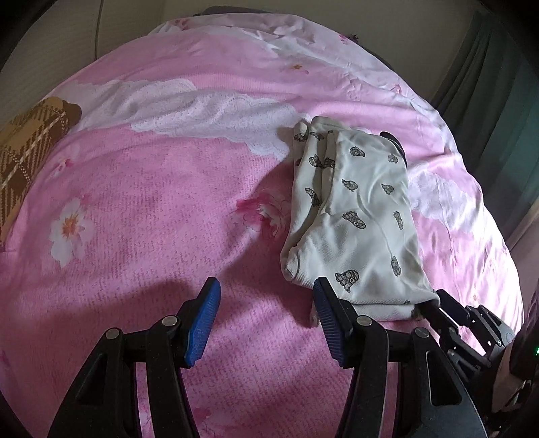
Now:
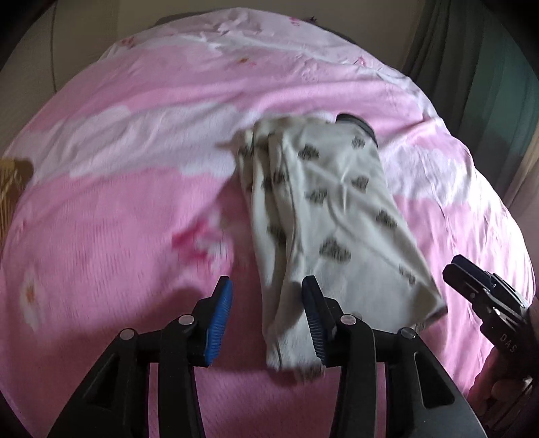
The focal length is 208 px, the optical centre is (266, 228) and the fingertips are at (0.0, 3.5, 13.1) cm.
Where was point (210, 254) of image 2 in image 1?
[273, 222]
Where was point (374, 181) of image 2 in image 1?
[399, 192]
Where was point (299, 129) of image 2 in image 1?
[351, 133]
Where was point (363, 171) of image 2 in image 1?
[392, 181]
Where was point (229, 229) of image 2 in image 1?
[285, 205]
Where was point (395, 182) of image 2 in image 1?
[414, 200]
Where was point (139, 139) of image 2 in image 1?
[206, 113]
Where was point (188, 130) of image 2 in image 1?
[253, 117]
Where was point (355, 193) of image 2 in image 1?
[382, 195]
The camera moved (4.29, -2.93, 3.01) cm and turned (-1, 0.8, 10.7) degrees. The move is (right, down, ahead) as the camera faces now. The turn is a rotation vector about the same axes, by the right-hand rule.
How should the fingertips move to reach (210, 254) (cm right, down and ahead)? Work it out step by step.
In image 1: (273, 222)
Lens distortion: small
With the camera's turn undone = (273, 222) rotated by (1, -0.8, -10.7) degrees = (269, 217)
Shift in x = 269 - 210 = 59 px
Pixels from centre = 269 - 266 = 3 px
Depth = (focal length * move right - pixels from centre * move ahead) / shift = (208 * 4.29 - 3 * 3.01) / 59 = (892.32 - 9.03) / 59 = 883.29 / 59 = 15.0 cm
Right of the camera = (x - centre x) * depth / focal length = (210 - 266) * 15.0 / 208 = -4.0 cm
Down from the camera = (y - centre y) * depth / focal length = (254 - 228) * 15.0 / 208 = 1.9 cm
From the fingertips = (right, down, depth) - fingertips = (-4.0, 1.9, 15.0) - (0.0, 3.5, 13.1) = (-4.0, -1.6, 1.9) cm
Is that point where the fingertips would close? no
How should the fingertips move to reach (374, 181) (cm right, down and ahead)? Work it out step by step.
In image 1: (399, 192)
Lens distortion: too large to triangulate
Depth ~ 19.9 cm
Right of the camera ~ 11.7 cm
Down from the camera ~ -5.1 cm
From the fingertips = (right, down, depth) - fingertips = (11.7, -5.1, 19.9) - (0.0, 3.5, 13.1) = (11.7, -8.6, 6.8) cm
Is that point where the fingertips would close? no
